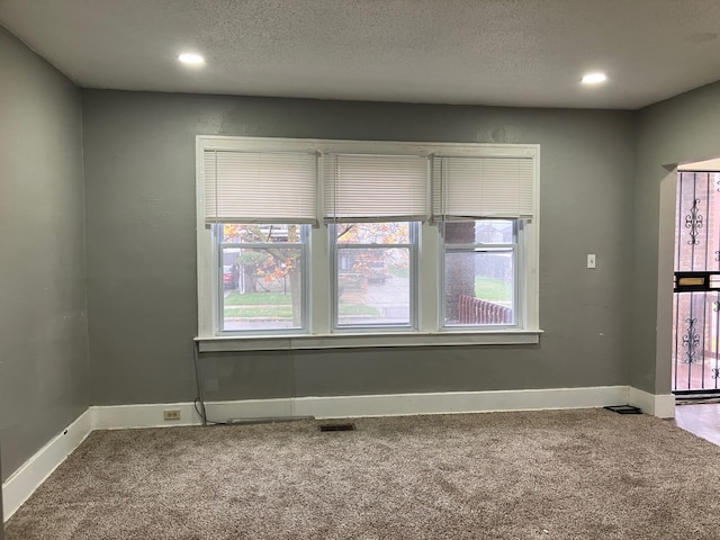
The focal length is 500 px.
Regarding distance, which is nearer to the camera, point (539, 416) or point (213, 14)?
point (213, 14)

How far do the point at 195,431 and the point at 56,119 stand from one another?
2243 mm

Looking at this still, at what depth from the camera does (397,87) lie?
3.48 meters

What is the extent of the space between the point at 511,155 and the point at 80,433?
3.73 metres

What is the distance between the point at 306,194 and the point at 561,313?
227 centimetres

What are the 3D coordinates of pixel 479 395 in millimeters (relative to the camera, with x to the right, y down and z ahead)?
(959, 1004, 4039)

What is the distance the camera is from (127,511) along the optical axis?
2.51 meters

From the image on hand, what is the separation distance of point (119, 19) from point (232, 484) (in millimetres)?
2474

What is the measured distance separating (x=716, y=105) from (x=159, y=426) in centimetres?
445

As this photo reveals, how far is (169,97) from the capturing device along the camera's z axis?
3.62 meters

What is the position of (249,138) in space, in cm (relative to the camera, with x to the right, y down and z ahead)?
(-81, -96, 369)

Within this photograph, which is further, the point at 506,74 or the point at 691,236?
the point at 691,236

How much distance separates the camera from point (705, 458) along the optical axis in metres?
3.18

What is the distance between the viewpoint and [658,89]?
11.6 feet

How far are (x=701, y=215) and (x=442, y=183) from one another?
8.13 feet

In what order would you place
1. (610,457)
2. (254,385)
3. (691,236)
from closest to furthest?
(610,457), (254,385), (691,236)

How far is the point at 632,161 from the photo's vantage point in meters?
4.14

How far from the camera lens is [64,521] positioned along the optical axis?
2.42 m

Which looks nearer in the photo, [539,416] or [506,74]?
[506,74]

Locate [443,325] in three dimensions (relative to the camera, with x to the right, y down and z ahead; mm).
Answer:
(674, 448, 4055)

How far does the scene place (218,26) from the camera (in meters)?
2.53

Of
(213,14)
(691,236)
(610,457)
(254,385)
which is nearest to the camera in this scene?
(213,14)

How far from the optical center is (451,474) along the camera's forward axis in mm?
2910
